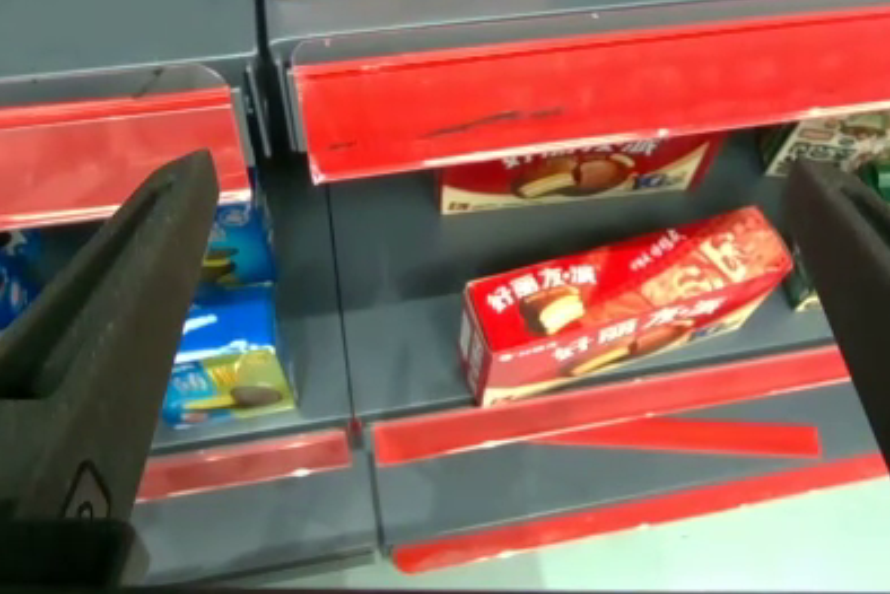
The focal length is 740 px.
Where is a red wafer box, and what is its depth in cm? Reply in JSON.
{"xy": [604, 306], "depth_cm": 48.0}
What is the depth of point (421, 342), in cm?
56.5
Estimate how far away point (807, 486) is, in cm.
90.2
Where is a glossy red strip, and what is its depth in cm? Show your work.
Position in the image: (538, 95)
Opposite edges: (735, 23), (746, 124)
Span in the image = sqrt((746 - 735)^2 + (124 - 23)^2) = 102 px
Real span ≈ 3.4 cm
Depth = focal length * real span / span in the image = 740 * 3.4 / 102 = 24.7 cm
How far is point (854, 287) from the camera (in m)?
0.10
